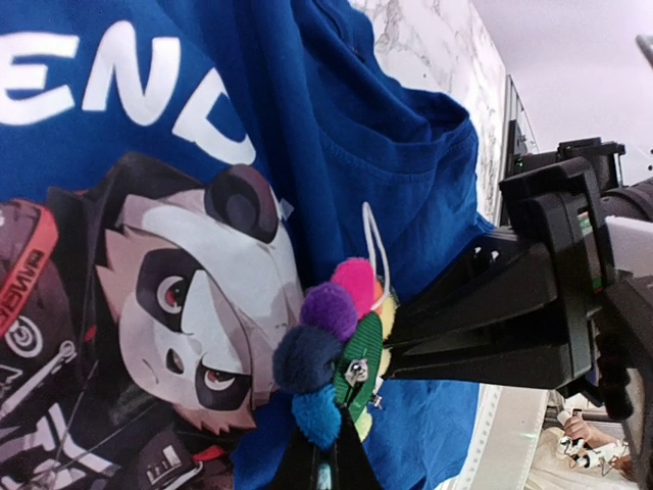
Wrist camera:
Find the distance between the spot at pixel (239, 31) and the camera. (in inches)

About 4.3 in.

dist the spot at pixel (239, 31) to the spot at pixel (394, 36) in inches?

About 5.3 in.

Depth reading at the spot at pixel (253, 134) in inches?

About 4.6 in.

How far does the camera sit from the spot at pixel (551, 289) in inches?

About 3.9 in.

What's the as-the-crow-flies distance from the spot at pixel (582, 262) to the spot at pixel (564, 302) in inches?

About 0.6 in.

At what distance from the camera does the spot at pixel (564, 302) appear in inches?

About 3.9 in.

